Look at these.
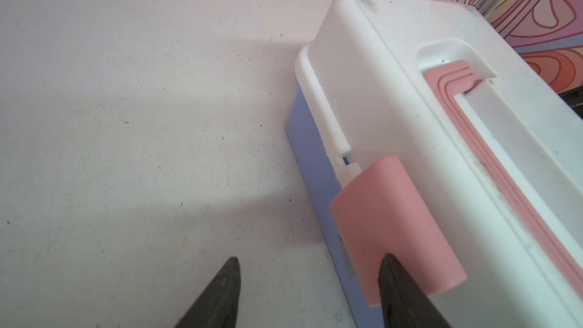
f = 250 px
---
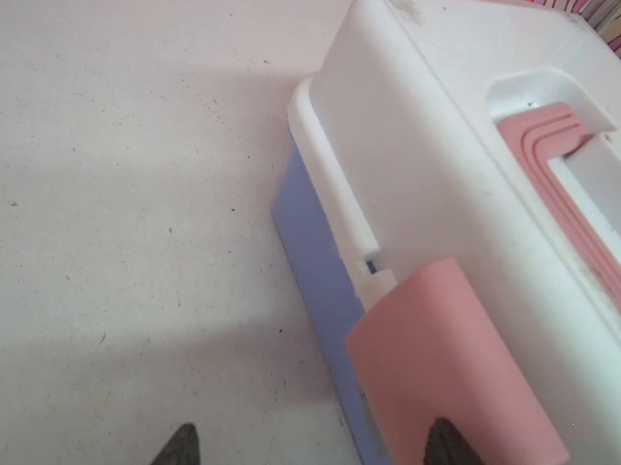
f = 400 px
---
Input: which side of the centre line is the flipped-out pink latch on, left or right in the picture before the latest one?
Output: right
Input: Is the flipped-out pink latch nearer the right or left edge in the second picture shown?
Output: right
